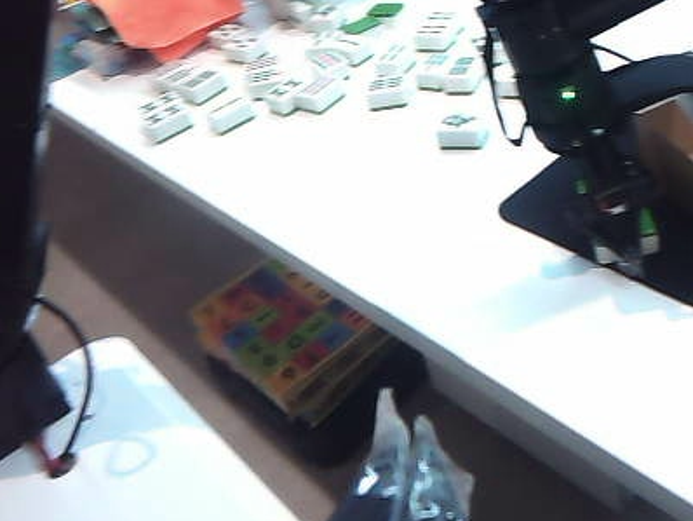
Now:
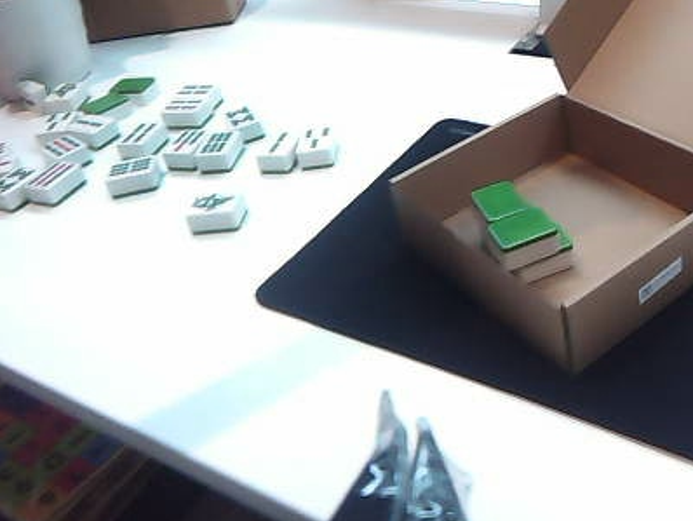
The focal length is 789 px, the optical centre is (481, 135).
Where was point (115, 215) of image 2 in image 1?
[371, 126]
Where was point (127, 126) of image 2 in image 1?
[381, 46]
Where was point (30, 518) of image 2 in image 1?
[274, 388]
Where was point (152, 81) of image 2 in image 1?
[402, 6]
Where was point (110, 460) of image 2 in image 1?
[343, 347]
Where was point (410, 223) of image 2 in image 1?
[652, 156]
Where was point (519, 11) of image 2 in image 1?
out of view
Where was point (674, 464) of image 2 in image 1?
out of view
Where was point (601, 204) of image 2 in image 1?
out of view
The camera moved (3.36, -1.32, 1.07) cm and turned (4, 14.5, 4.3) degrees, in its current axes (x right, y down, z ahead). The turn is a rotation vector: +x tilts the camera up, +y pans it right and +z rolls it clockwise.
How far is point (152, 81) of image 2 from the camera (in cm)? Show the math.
Same point in image 1: (402, 6)
Lens distortion: small
Corrected for the turn = (402, 6) rotated by (-4, -14.5, -4.3) degrees = (184, 70)
Shift in x = 184 - 152 = 32 px
Pixels from centre = 184 - 481 = -297 px
Depth = (focal length × move right - pixels from centre × move ahead) / shift = (789 × 3.36 - (-297) × 1.07) / 32 = (2651.04 - (-317.79)) / 32 = 2968.83 / 32 = 92.8 cm
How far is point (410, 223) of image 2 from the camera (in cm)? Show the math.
Same point in image 1: (652, 156)
Lens distortion: small
Corrected for the turn = (652, 156) rotated by (-4, -14.5, -4.3) degrees = (453, 205)
Shift in x = 453 - 410 = 43 px
Pixels from centre = 453 - 481 = -28 px
Depth = (focal length × move right - pixels from centre × move ahead) / shift = (789 × 3.36 - (-28) × 1.07) / 43 = (2651.04 - (-29.96)) / 43 = 2681 / 43 = 62.3 cm
